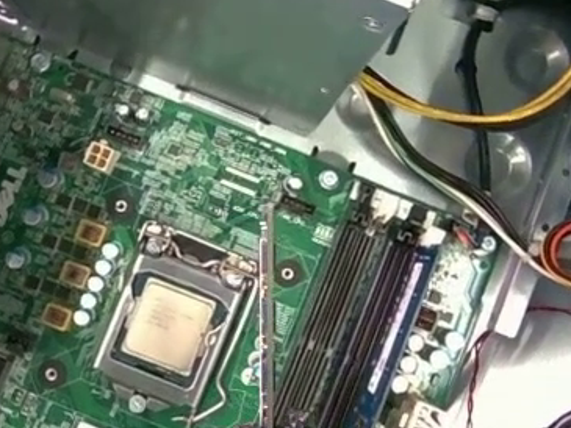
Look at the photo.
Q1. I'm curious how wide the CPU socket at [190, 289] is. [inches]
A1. Looks like 1.9 inches.

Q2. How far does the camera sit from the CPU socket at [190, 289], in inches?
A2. Its depth is about 10.0 inches.

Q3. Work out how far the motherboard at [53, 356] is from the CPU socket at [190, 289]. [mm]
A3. It's about 63 millimeters.

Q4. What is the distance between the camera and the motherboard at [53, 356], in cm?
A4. I'd estimate 25.6 centimeters.

